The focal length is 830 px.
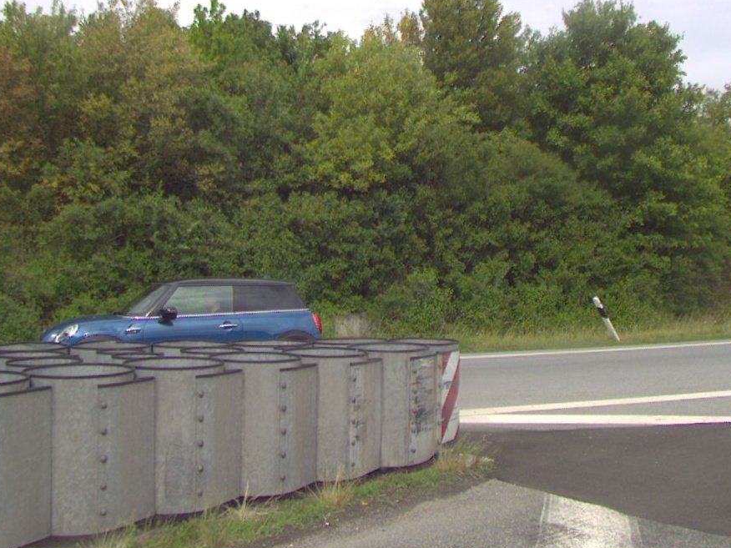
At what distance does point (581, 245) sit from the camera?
22418 millimetres

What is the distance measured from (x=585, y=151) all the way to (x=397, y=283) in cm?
756

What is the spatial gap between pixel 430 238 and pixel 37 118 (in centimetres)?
1027

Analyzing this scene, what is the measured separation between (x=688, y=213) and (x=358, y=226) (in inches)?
446

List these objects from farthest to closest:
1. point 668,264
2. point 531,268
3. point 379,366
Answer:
point 668,264, point 531,268, point 379,366

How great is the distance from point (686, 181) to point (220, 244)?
43.0 ft

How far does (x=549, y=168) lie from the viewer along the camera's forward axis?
22102 mm

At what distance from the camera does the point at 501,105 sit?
2361 cm

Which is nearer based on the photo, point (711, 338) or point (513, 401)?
point (513, 401)

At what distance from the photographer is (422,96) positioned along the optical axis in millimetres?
21266

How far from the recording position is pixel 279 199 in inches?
788

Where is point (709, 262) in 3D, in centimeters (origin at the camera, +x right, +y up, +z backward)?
(1032, 35, -2608)

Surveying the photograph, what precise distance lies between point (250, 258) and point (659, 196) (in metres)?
11.6

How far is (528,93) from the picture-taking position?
92.2ft

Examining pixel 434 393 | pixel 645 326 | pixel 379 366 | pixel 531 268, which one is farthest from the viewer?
pixel 531 268

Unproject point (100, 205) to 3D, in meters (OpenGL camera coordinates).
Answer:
(-5.88, 1.46, -17.87)

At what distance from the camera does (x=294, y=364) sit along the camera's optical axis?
5.14m

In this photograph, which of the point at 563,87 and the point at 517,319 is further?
the point at 563,87

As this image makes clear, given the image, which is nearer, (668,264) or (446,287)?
(446,287)

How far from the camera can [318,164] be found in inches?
811

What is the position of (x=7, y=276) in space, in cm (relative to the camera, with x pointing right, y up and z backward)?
(-764, -5, -1710)

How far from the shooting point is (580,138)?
24.2m

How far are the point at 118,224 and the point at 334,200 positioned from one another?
5.08 meters
